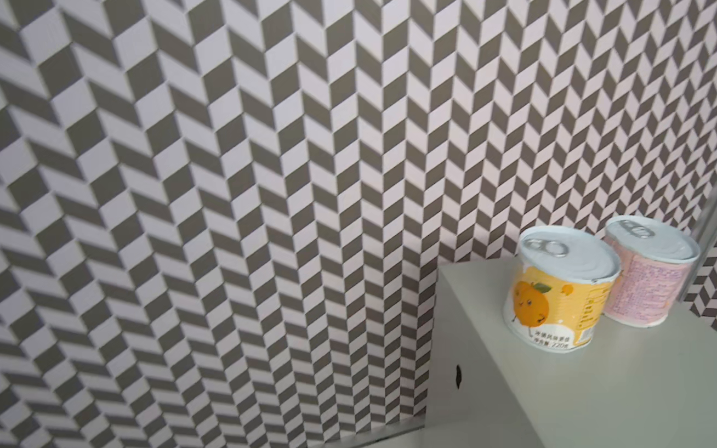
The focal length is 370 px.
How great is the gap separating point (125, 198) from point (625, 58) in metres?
0.56

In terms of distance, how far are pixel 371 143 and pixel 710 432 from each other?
37.0cm

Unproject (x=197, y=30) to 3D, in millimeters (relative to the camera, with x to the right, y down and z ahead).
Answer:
(-119, -138, 366)

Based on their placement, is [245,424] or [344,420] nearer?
[245,424]

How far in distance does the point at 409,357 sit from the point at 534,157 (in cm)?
32.6

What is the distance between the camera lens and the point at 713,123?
0.48 m

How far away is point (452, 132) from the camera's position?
1.372ft

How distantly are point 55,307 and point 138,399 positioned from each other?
131 mm

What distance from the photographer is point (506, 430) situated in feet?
0.72

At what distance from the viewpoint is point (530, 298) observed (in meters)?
0.23

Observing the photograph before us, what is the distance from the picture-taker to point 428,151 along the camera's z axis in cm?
42.3

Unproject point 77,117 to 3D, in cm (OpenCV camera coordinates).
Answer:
(-21.4, -7.2, 38.1)

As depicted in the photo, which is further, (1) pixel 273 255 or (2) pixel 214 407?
(2) pixel 214 407

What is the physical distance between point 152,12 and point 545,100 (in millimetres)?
374

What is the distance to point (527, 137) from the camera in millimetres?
437

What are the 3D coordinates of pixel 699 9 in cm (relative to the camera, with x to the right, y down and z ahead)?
(41.6, -25.4, 41.1)

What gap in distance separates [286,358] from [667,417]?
1.424 feet

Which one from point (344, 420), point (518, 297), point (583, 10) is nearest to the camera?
point (518, 297)

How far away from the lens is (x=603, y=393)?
0.20 metres

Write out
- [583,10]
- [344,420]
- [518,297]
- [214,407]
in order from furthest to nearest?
[344,420] → [214,407] → [583,10] → [518,297]

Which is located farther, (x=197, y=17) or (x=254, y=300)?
(x=254, y=300)

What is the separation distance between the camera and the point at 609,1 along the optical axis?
0.39 m

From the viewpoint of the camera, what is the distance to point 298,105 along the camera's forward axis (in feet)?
1.28
